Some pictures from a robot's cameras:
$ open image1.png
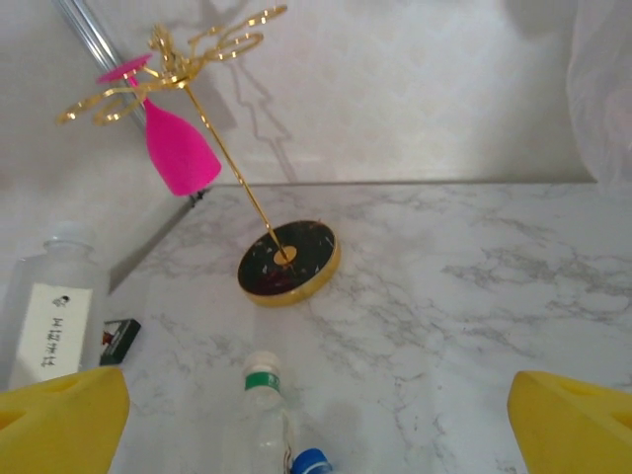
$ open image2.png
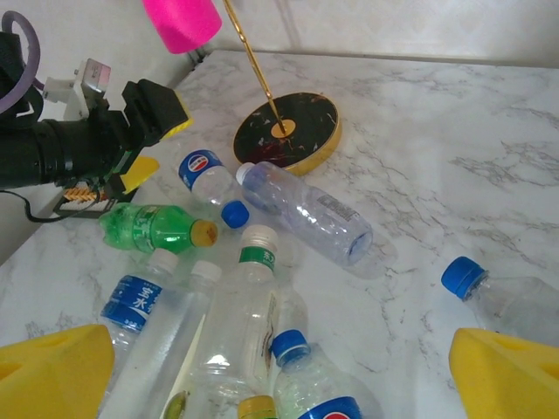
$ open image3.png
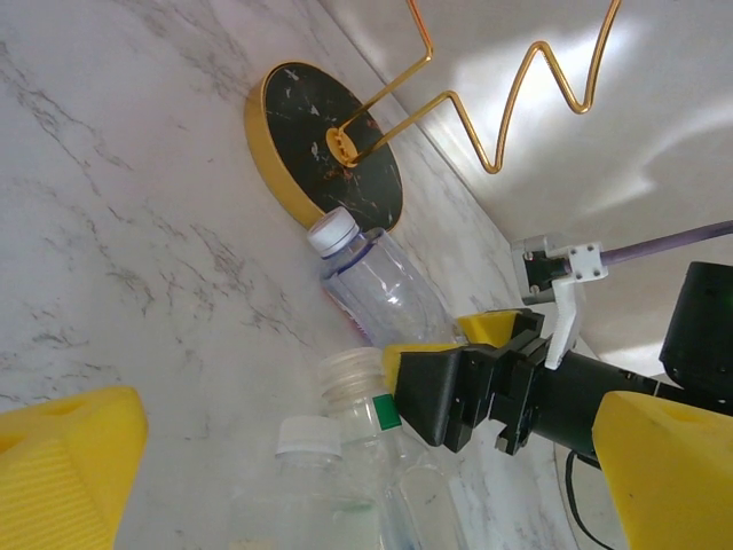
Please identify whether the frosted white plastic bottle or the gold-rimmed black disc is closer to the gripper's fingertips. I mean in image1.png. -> frosted white plastic bottle
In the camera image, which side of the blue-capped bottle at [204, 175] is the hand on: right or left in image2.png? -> right
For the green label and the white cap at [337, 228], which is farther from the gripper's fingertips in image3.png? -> white cap
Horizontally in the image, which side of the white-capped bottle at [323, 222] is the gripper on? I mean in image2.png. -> left
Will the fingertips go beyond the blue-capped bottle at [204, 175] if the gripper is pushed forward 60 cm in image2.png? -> Yes
